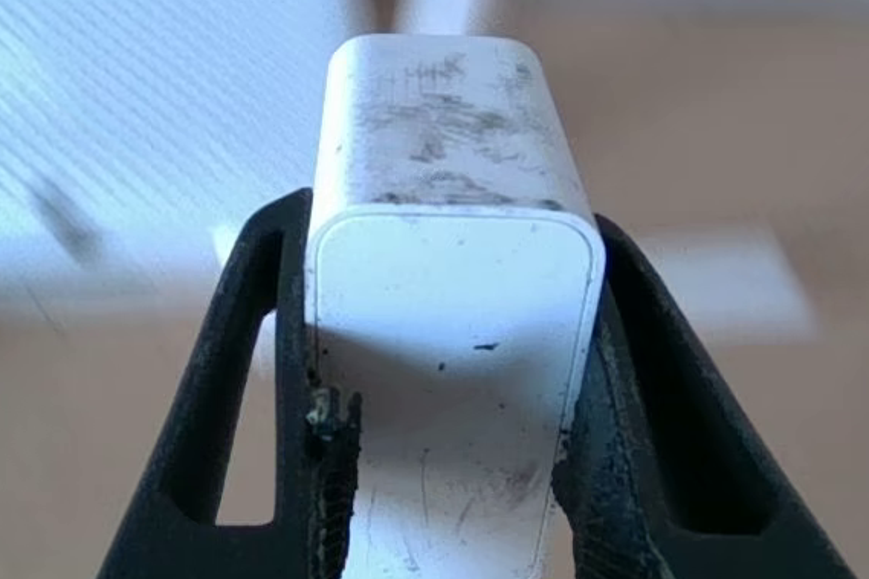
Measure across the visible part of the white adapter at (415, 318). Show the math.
Physical size ≈ 2.9 cm
Endpoints: (307, 316), (593, 323)
Size in pixels = √((593 − 307)² + (323 − 316)²) = 286 px
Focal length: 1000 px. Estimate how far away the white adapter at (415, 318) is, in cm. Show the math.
Depth = focal length × physical size ÷ size in pixels = 1000 × 2.9 ÷ 286 = 10.1 cm
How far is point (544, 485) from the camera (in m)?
0.113
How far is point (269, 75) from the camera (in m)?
0.277
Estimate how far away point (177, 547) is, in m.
0.079
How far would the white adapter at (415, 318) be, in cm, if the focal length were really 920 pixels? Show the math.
Depth = focal length × physical size ÷ size in pixels = 920 × 2.9 ÷ 286 = 9.3 cm
